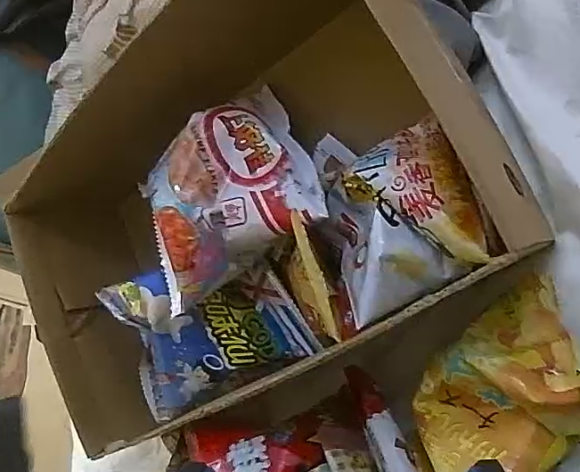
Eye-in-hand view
what's the real distance point (488,165) to point (543,92)
Answer in centimetres. No need to be exact. Just the number. 11
What distance is there between point (296,191) and point (442,3)? Answer in centimetres. No need to be exact. Just the number. 16
From where the camera is, is point (543,92) the more distant one compared to point (442,3)? nope
